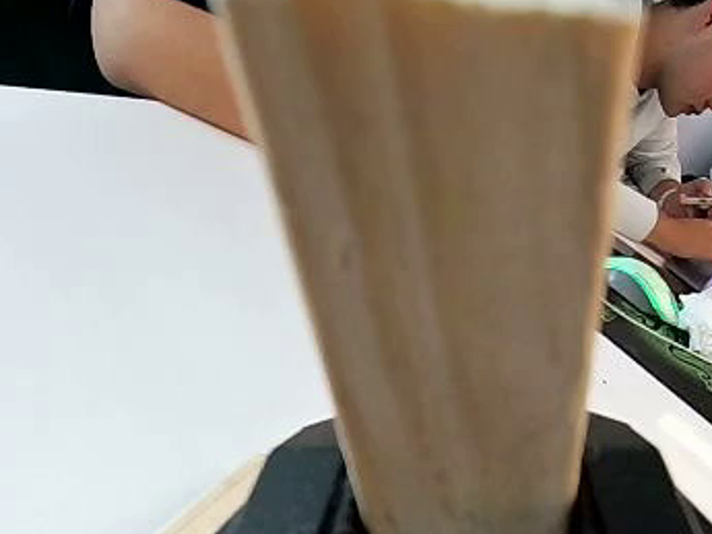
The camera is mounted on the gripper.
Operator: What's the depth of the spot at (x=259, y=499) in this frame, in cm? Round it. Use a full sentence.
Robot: The range from the camera to the spot at (x=259, y=499) is 6 centimetres.
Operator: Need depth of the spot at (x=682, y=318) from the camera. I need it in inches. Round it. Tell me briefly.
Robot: The spot at (x=682, y=318) is at a depth of 28 inches.
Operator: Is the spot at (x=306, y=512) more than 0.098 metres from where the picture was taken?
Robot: Nope.
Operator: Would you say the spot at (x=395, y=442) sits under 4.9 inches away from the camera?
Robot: Yep.
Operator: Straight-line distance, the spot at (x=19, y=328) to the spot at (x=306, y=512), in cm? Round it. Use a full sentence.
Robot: The segment joining the spot at (x=19, y=328) and the spot at (x=306, y=512) has a length of 27 centimetres.
